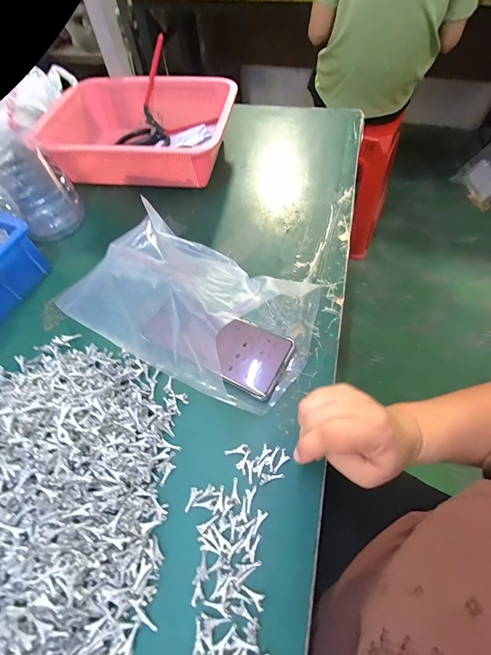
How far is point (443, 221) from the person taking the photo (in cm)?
143.6

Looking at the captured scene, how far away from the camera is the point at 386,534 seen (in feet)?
1.102

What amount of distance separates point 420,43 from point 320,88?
29.7 centimetres

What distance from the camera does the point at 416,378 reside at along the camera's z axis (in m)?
1.049

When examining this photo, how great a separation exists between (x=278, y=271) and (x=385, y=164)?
0.917m

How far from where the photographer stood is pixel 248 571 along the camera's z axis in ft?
0.794

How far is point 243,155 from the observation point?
0.557 m

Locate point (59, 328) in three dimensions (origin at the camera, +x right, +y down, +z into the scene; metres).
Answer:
(-0.232, 0.001, 0.384)

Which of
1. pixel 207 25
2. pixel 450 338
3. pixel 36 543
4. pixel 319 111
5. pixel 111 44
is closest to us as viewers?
pixel 36 543

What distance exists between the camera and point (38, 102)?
1.686 ft

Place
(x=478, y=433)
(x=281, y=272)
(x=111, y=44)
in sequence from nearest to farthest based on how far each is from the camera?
(x=478, y=433), (x=281, y=272), (x=111, y=44)

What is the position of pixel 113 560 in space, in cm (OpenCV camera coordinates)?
(-10.4, 18.5, 24.4)

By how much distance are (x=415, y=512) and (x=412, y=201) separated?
59.07 inches

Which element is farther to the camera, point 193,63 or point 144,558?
point 193,63

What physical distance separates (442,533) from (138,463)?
0.235 meters

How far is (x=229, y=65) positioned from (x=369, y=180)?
4.491 ft

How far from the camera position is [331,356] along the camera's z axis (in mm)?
340

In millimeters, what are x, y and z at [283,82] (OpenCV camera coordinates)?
(213, -1373, 1726)

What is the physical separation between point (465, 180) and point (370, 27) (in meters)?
1.180

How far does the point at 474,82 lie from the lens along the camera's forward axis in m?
1.677

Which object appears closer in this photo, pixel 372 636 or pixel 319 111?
pixel 372 636

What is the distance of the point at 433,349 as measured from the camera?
1075mm

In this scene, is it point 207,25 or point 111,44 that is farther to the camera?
point 207,25
